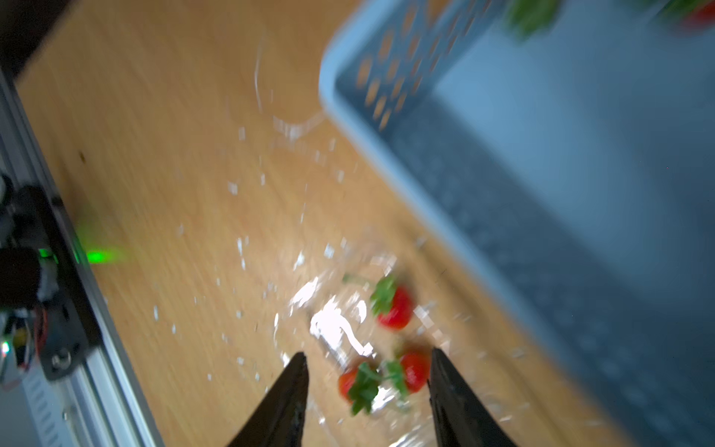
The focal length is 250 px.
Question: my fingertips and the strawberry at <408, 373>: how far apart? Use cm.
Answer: 8.5

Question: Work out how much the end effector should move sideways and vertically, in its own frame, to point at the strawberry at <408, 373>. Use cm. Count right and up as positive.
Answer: [3.2, -6.7]

